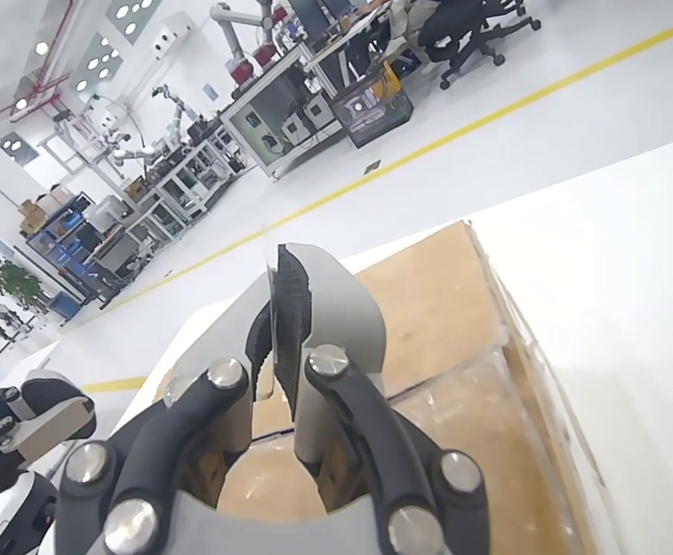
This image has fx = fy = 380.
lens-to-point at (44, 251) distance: 4.68 m.
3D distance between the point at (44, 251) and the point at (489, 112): 5.49 m.
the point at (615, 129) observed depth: 1.49 m.
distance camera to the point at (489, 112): 2.19 m.
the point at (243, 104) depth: 3.61 m.
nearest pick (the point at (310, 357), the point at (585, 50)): The point at (310, 357).
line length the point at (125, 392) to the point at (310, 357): 2.90 m.
